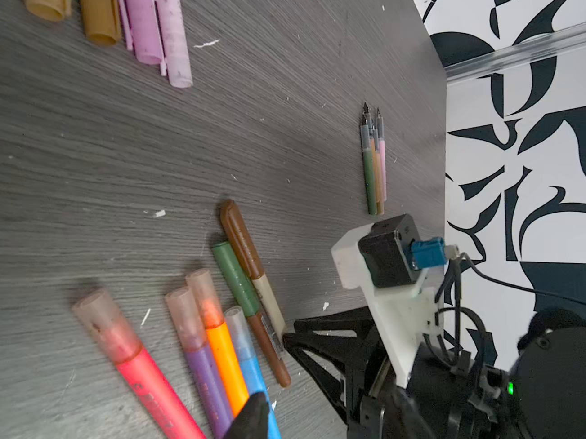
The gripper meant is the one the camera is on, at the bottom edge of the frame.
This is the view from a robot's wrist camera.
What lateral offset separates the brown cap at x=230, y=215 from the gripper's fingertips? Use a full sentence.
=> With respect to the gripper tips, the lateral displacement of the brown cap at x=230, y=215 is 6.4 centimeters left.
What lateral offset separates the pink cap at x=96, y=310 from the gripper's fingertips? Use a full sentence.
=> With respect to the gripper tips, the lateral displacement of the pink cap at x=96, y=310 is 11.0 centimeters left.
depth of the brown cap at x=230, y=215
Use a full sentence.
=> The distance from the camera to the brown cap at x=230, y=215 is 21.4 centimeters.
